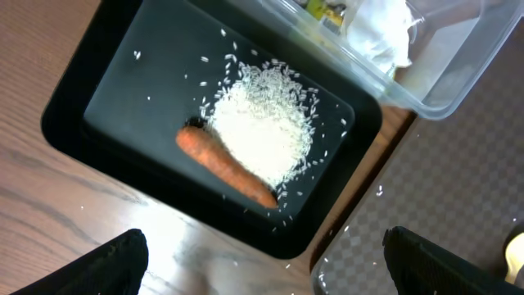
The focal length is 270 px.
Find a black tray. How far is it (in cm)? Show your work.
Location: (115, 115)
Endpoints: (80, 44), (348, 178)
Size in pixels = √((348 − 80)² + (178 − 44)²) = 300 px
Real size ≈ 27.2 cm
Depth = focal length × real size ÷ size in pixels = 270 × 27.2 ÷ 300 = 24.5 cm
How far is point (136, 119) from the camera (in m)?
0.27
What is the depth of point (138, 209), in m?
0.28
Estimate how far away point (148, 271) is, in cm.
29.7
